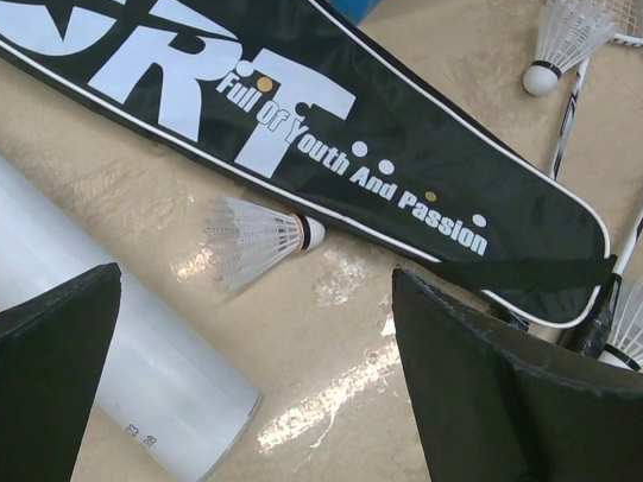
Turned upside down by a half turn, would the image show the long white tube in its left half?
No
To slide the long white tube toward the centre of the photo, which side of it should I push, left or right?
Left
